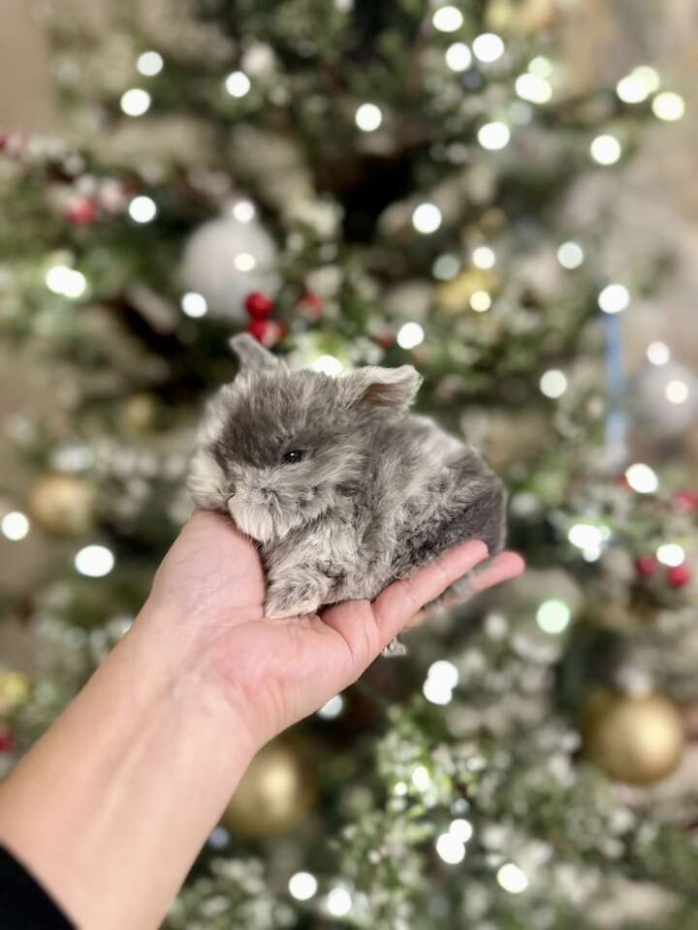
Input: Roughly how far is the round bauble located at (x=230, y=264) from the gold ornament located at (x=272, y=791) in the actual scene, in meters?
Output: approx. 0.388m
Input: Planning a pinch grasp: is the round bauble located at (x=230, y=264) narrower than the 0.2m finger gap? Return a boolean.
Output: true
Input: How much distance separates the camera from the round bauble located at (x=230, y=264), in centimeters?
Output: approx. 69.4cm
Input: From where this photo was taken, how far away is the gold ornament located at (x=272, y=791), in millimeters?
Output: approx. 671mm
